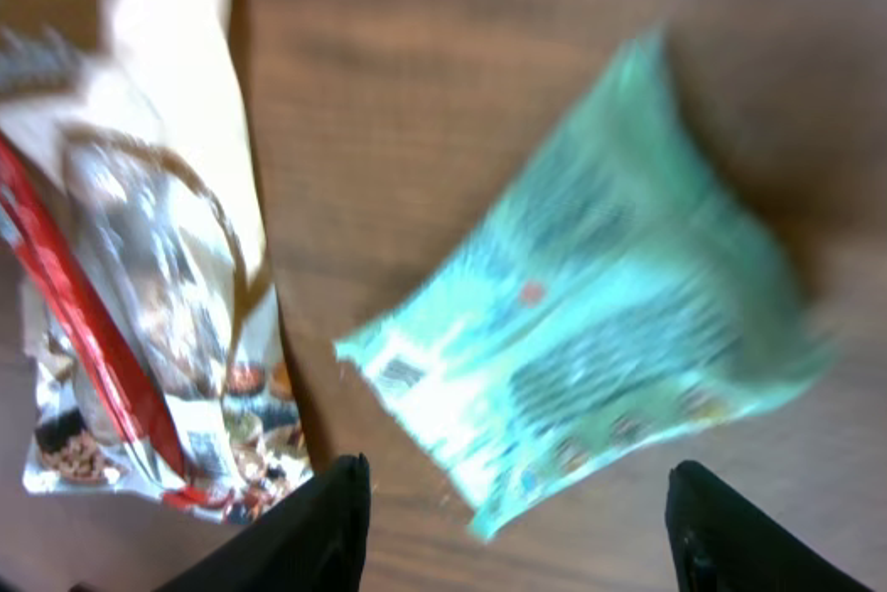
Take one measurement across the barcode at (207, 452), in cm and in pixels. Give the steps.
Physical span ≈ 1.9 cm
Opposite edges: (195, 432), (220, 474)
Span in pixels = √((220 − 195)² + (474 − 432)²) = 49 px
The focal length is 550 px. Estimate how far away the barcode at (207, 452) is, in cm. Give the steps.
Distance from the camera = focal length × physical span / span in pixels = 550 × 1.9 / 49 = 21.3 cm
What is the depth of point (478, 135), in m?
0.145
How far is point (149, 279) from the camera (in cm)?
18.8
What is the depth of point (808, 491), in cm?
14.0
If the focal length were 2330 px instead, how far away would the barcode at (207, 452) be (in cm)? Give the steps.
Distance from the camera = focal length × physical span / span in pixels = 2330 × 1.9 / 49 = 90.3 cm
